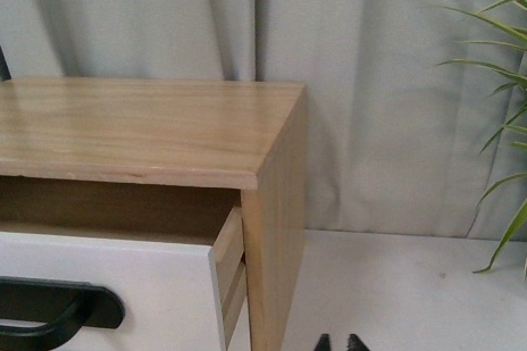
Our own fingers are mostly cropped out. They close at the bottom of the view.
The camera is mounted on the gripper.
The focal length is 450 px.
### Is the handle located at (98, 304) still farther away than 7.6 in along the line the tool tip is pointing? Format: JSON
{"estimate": false}

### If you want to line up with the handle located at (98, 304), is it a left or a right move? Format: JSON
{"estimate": "left"}

